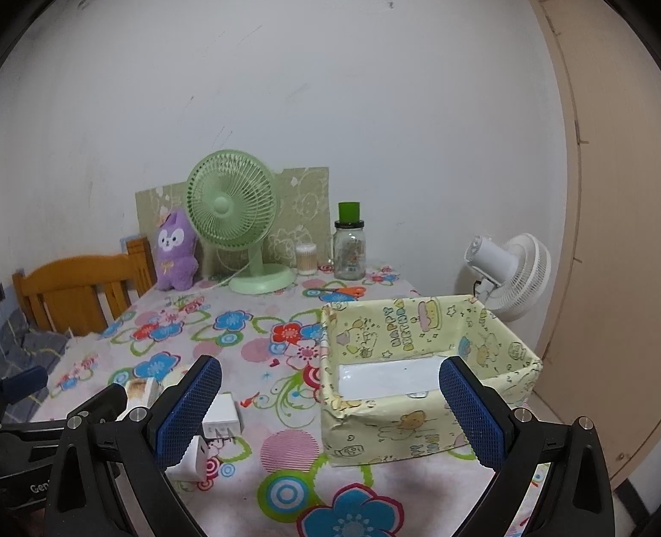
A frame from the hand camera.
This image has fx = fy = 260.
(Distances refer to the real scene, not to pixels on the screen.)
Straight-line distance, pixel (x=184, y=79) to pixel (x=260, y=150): 14.0 inches.
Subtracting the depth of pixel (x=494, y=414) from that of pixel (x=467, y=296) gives 9.5 inches.
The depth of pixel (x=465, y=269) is 32.9 inches.
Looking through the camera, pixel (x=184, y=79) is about 21.0 inches away.
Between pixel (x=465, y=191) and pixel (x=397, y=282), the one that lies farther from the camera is pixel (x=465, y=191).
